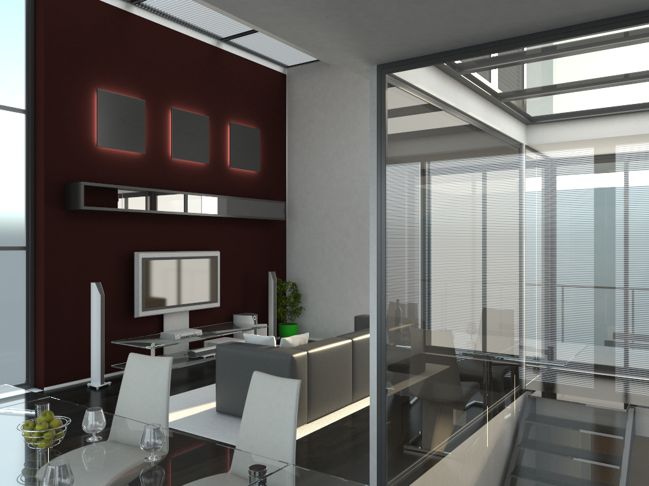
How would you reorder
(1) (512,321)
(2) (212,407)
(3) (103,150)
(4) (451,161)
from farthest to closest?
1. (3) (103,150)
2. (2) (212,407)
3. (4) (451,161)
4. (1) (512,321)

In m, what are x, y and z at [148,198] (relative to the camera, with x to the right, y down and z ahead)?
(-2.16, -0.55, 6.92)

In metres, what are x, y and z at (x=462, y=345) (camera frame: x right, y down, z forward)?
(0.77, 0.57, 3.15)

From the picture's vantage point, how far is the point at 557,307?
2.86 meters

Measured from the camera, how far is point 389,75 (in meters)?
3.41

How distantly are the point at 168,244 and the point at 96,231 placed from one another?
108 cm

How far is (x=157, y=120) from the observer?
24.2 ft

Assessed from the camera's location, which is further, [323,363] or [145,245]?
[145,245]

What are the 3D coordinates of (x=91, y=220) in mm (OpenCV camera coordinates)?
(-2733, -261, 6604)

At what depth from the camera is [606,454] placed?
2737 mm

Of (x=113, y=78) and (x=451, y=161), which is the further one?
(x=113, y=78)

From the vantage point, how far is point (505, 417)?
3.01 m

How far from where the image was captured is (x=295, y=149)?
953 centimetres

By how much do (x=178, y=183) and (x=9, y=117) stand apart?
2219 mm

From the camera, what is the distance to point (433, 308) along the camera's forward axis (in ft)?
10.6

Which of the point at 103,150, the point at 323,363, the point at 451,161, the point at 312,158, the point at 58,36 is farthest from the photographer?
the point at 312,158

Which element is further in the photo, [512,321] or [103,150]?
[103,150]

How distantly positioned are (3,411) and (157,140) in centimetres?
503

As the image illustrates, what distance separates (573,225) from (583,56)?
0.85 m

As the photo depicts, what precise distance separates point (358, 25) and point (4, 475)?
8.20ft

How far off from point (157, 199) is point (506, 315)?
16.8 feet

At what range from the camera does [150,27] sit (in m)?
7.29

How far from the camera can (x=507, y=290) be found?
9.86ft
